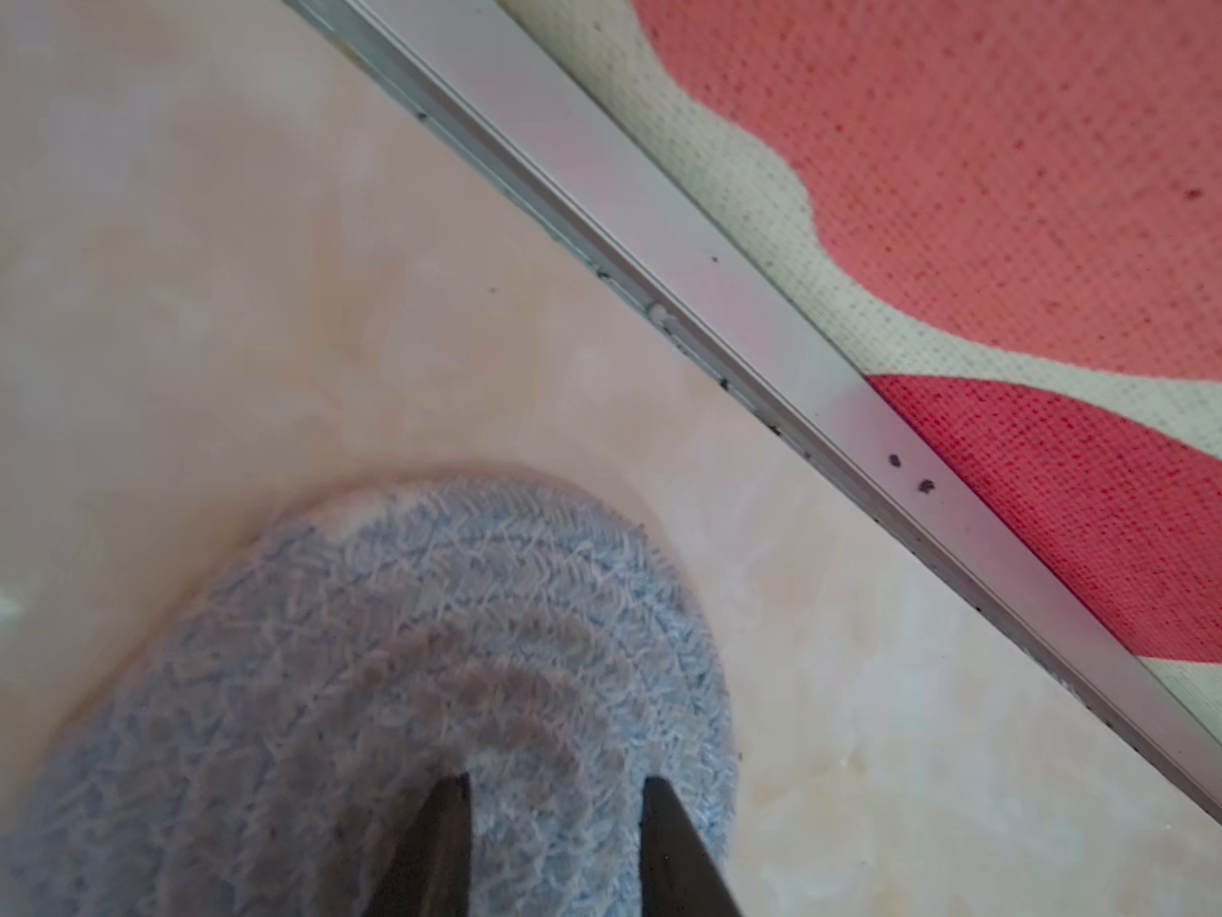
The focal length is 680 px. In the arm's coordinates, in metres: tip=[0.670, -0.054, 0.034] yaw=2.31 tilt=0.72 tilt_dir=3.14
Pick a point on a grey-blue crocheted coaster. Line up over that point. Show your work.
Grey-blue crocheted coaster: pixel (436, 629)
Spot straight below the gripper: (513, 768)
Gap right in the image ≈ -0.012 m
Gap up in the image ≈ 0.022 m
Image right, in the arm's axes = (cos(yaw), sin(yaw)) = (cos(2.31), sin(2.31)) = (-0.674, 0.739)
Image up, in the arm's axes = (-sin(yaw), cos(yaw)) = (-0.739, -0.674)
Move = gap right * image right + gap up * image up = -0.012 * (-0.674, 0.739) + 0.022 * (-0.739, -0.674) = (-0.008, -0.024) m
Goal = tip + move = (0.670, -0.054) + (-0.008, -0.024) = (0.662, -0.078) m
Distance to move = sqrt((-0.008)^2 + (-0.024)^2) = 0.025 m
Already lined up (within 0.02 m)? 0.025 >= 0.02, so no
